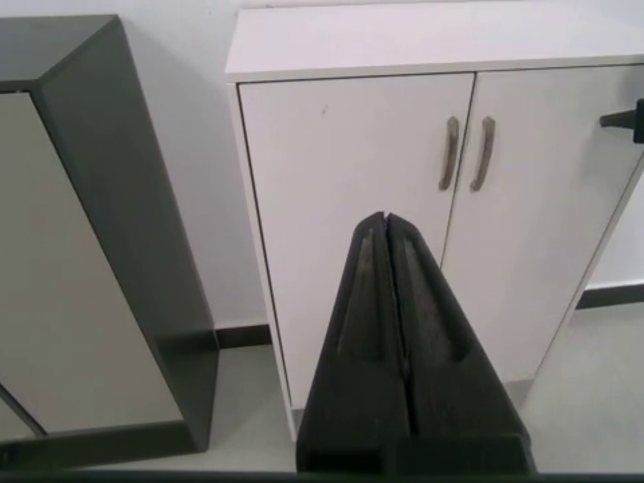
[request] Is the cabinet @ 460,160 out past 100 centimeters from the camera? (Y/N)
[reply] N
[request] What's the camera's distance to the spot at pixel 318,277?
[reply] 63.1 centimeters
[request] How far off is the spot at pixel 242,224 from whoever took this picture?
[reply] 89.7 centimeters
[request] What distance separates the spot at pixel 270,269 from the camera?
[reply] 61.2 centimeters
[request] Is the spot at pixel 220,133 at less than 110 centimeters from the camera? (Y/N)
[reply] Y
